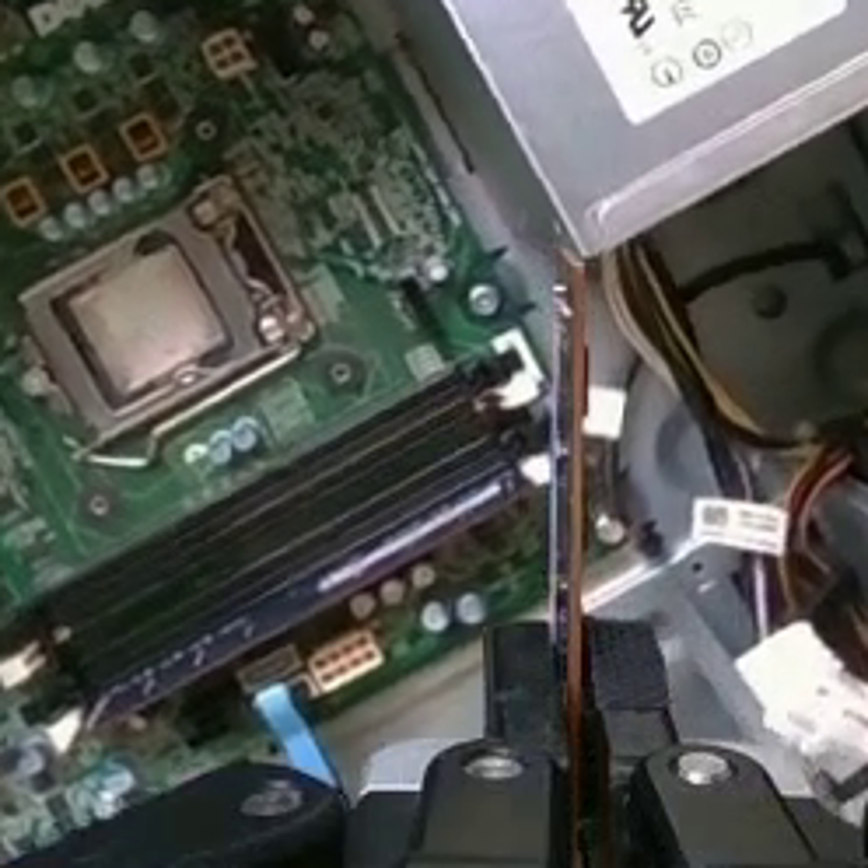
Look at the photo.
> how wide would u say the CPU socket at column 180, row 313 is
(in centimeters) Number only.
6.7
